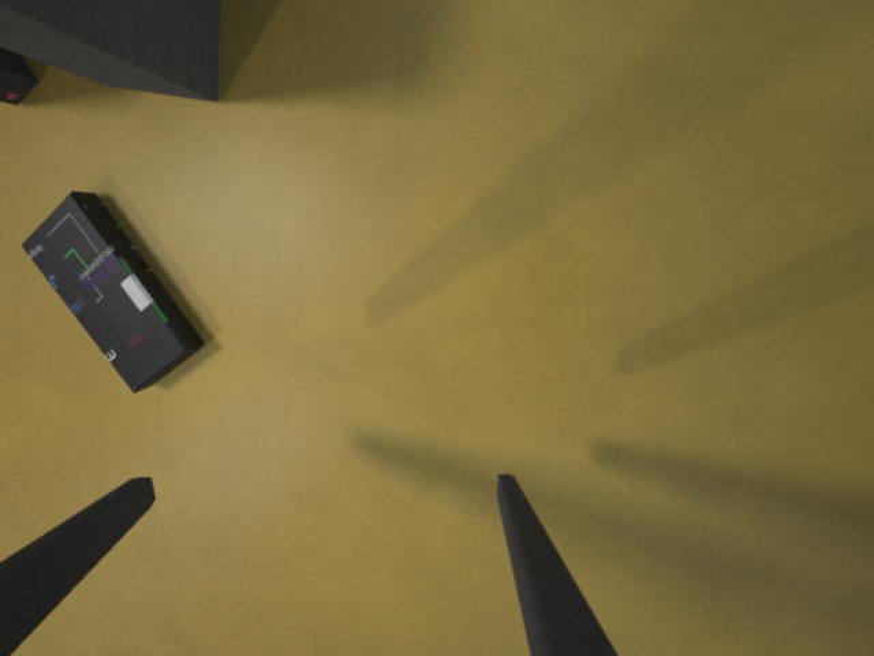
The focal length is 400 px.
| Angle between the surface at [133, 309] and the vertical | 90 deg |
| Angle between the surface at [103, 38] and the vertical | 0 deg |
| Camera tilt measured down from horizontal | 74 deg |
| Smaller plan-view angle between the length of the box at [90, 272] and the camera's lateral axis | 56 deg |
